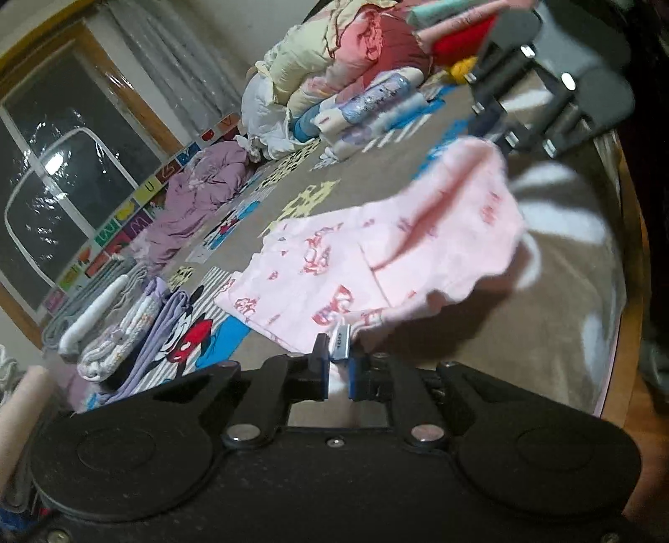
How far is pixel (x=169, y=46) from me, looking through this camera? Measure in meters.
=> around 1.409m
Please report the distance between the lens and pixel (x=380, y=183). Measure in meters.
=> around 0.370m
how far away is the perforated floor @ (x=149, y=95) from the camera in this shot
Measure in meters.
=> not in the image
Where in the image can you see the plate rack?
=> plate rack not visible
